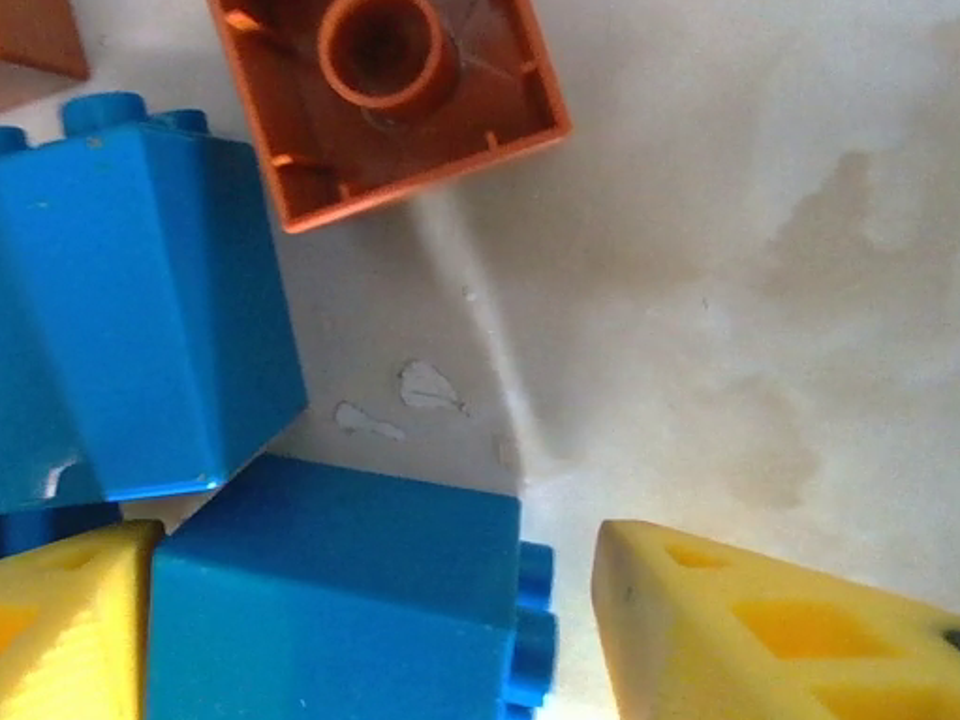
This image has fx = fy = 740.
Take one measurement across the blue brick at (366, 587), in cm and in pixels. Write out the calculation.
True size ≈ 4.7 cm
Edge pixels: (151, 587), (549, 587)
Apparent size = 549 - 151 = 398 px
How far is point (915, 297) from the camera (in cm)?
8.8
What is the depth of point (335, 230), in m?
0.103
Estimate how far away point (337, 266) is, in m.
0.103
